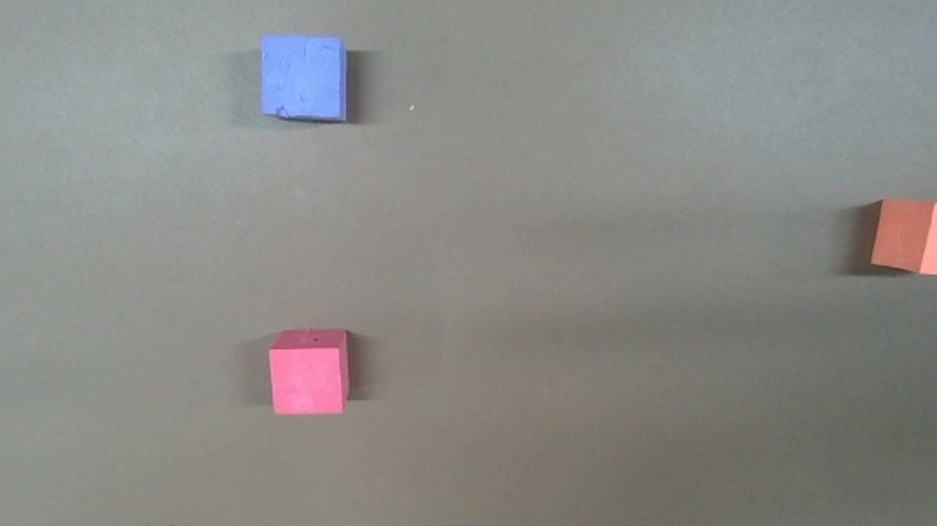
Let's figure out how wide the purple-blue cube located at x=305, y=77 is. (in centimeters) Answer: Close to 6.6 cm.
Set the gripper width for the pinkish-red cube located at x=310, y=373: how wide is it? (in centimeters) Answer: My estimate is 6.7 cm.
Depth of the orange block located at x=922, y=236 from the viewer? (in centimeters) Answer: I'd estimate 56.2 cm.
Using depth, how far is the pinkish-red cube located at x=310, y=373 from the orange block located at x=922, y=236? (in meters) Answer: I get 0.527 m.
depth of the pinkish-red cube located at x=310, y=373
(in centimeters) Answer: Its depth is about 57.9 cm.
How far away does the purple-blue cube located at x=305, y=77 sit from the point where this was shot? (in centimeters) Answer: 52.2 cm.
